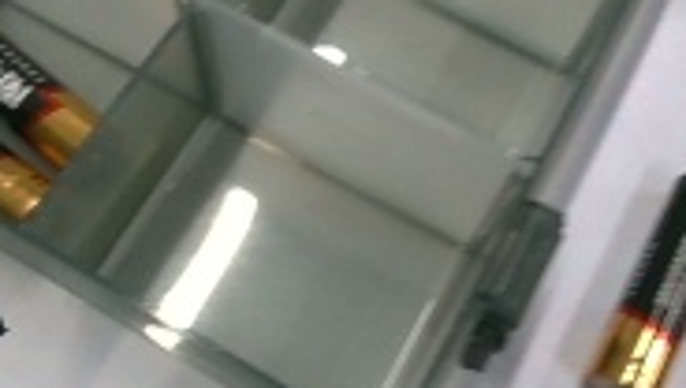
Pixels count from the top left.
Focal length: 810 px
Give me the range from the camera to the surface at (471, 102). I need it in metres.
0.180 metres
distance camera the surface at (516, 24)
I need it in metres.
0.179 metres
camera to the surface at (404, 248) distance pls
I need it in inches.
6.5 inches
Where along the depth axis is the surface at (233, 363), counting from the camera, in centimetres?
11.6 centimetres
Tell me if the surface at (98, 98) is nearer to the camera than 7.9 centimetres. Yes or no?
No
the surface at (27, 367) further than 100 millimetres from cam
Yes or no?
Yes
